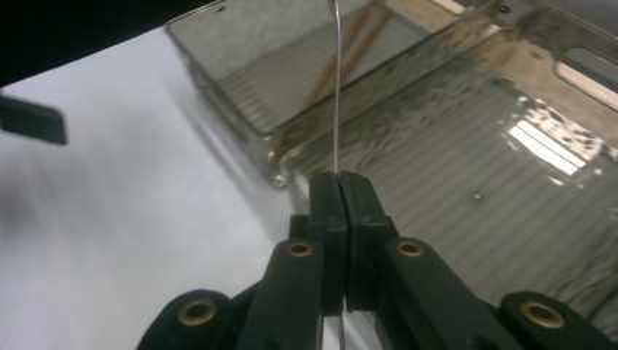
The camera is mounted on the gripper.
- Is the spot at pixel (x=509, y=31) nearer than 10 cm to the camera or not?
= no
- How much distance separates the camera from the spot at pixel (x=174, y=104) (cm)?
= 31.7
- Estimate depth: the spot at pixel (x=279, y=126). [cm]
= 19.9
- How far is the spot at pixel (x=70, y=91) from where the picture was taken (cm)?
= 33.1
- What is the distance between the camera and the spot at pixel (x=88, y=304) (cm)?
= 22.1
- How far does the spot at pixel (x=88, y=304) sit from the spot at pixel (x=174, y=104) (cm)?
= 18.9
